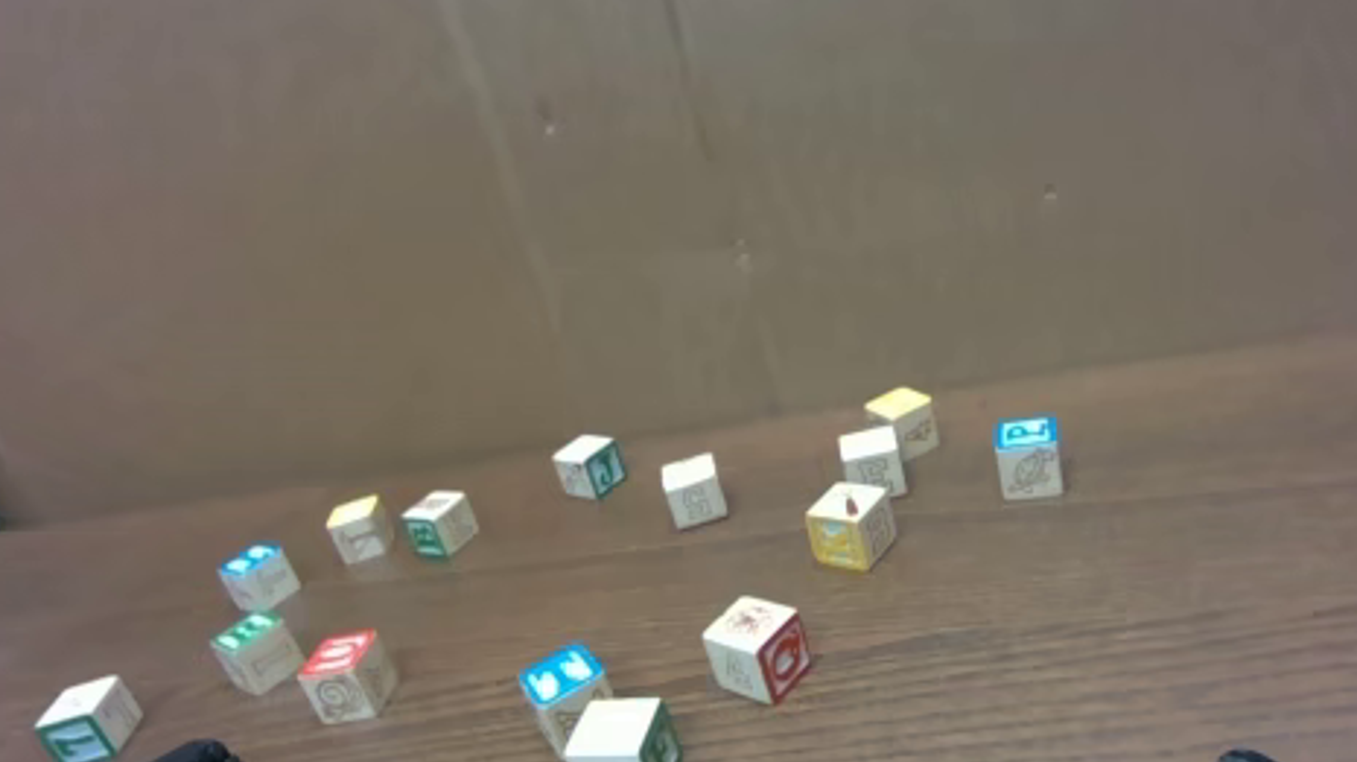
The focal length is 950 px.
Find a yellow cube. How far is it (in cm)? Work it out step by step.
Pixel: (847, 521)
Opposite edges: (809, 526), (894, 526)
Span in pixels = 894 - 809 = 85 px
Physical span ≈ 4.1 cm
Depth = focal length · physical span / span in pixels = 950 · 4.1 / 85 = 45.8 cm
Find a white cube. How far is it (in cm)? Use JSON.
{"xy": [89, 725], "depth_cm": 47.3}
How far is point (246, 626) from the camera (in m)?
0.51
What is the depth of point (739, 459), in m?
0.61
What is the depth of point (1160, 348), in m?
0.58
